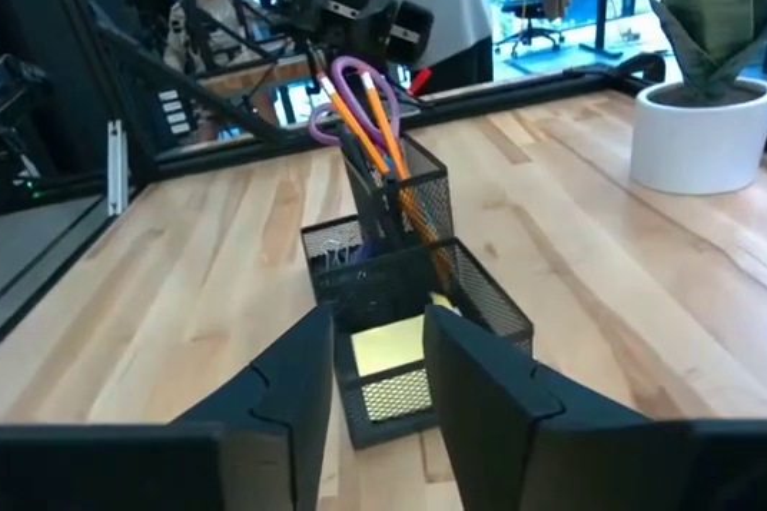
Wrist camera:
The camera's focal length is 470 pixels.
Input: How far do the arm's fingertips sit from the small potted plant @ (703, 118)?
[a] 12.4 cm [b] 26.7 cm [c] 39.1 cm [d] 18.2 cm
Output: [c]
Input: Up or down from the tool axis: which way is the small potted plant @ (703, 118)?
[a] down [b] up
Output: [b]
